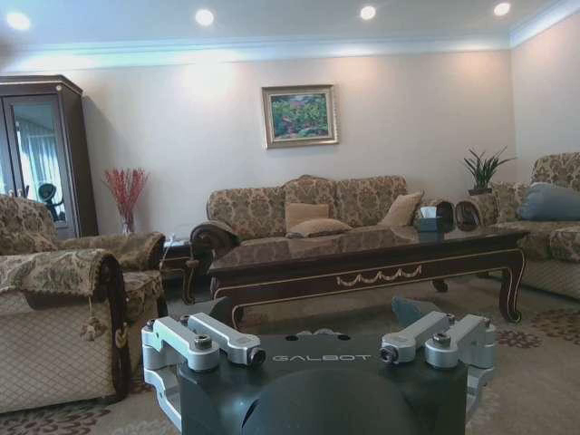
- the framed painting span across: 785 mm.
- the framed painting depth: 3876 mm.
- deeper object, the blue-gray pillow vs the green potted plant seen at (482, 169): The green potted plant.
